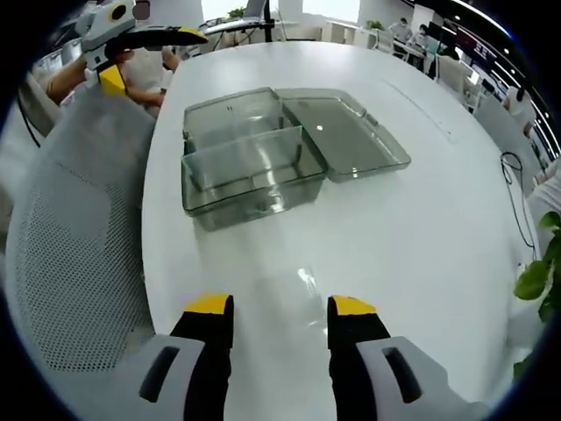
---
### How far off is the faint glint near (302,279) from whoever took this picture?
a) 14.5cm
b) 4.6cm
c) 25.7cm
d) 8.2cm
a) 14.5cm

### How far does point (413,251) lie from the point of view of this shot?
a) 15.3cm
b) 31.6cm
a) 15.3cm

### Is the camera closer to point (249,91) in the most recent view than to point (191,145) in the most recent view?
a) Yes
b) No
b) No

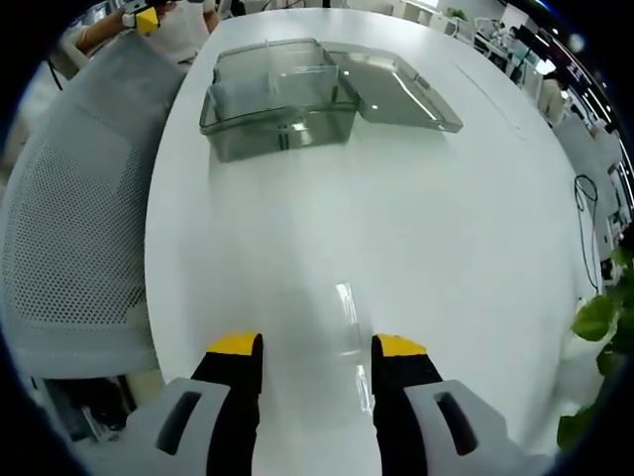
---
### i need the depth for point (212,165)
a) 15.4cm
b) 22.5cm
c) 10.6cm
a) 15.4cm

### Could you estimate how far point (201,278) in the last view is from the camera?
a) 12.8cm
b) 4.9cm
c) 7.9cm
a) 12.8cm

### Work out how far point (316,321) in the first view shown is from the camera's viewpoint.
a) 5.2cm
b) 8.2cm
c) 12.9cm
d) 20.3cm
c) 12.9cm

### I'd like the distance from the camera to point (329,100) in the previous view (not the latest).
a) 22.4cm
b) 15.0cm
a) 22.4cm

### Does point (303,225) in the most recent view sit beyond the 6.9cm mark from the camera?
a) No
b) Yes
b) Yes

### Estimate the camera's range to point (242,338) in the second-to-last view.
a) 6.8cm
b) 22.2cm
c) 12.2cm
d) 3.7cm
c) 12.2cm

